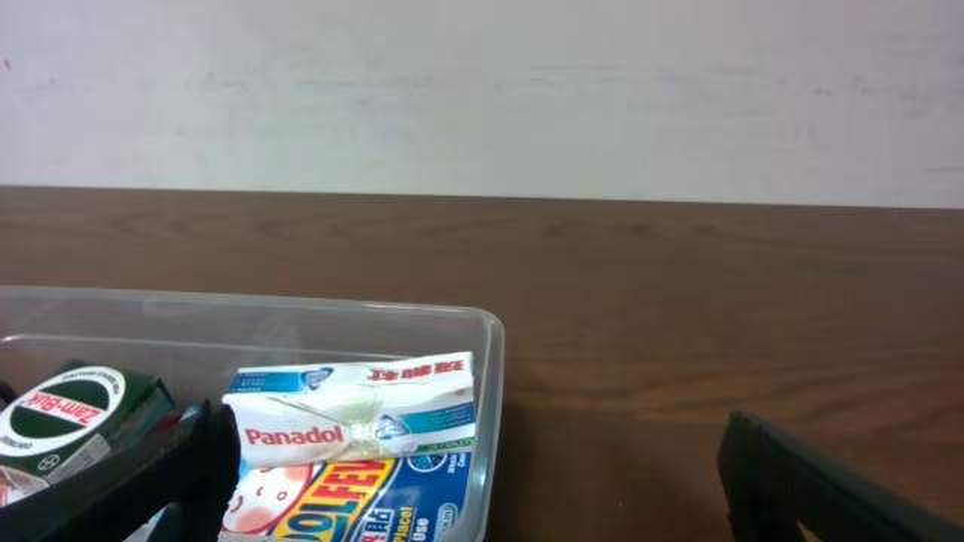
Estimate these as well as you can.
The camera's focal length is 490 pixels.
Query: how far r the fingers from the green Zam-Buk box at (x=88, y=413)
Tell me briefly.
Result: It's 0.237 m.
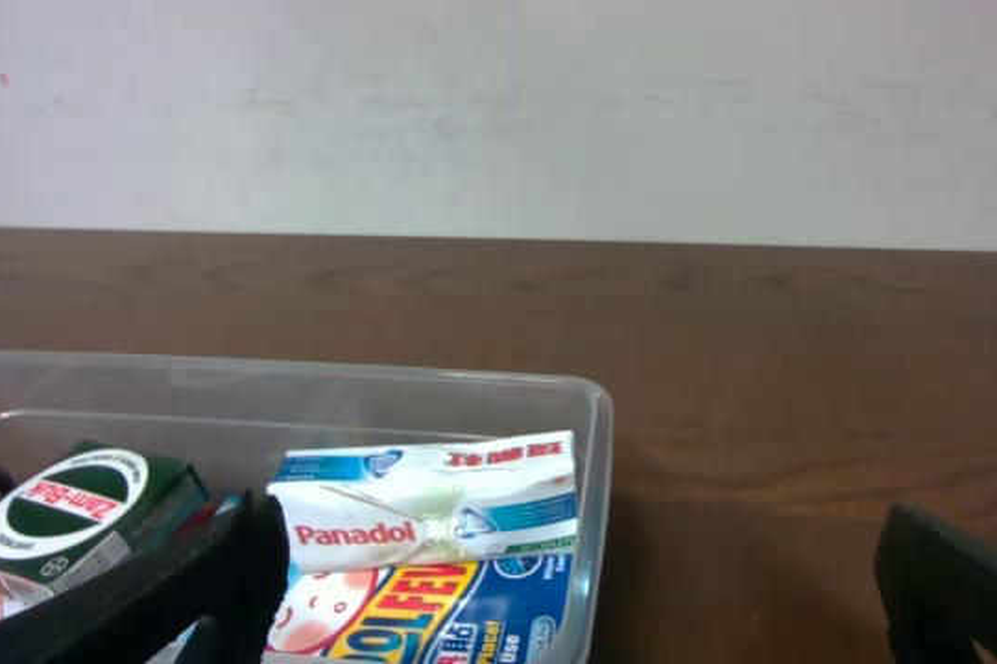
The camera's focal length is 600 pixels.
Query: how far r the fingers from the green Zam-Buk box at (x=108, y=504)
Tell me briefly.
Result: It's 0.237 m.
